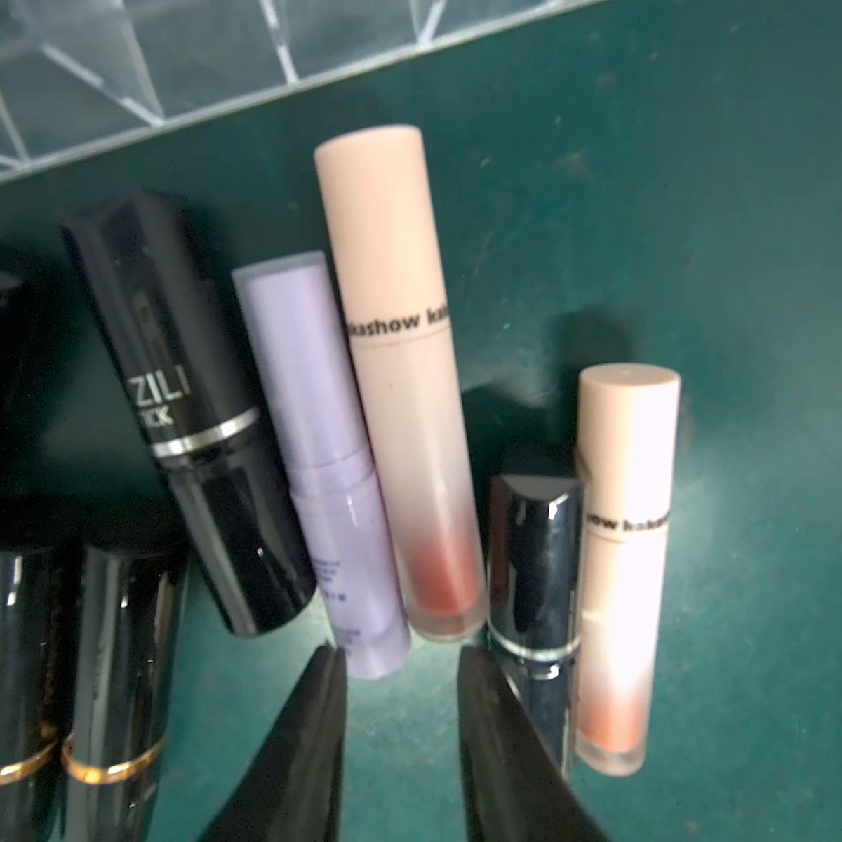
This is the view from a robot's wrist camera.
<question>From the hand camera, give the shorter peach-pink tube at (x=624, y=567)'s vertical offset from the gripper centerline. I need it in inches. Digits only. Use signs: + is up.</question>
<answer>0.6</answer>
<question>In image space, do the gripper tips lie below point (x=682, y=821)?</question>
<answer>No</answer>
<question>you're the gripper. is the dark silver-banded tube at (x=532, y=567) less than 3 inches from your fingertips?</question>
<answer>Yes</answer>
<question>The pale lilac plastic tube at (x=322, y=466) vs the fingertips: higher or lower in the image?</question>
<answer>Higher</answer>
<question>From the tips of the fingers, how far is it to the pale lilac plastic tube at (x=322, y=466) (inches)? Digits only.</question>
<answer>1.7</answer>
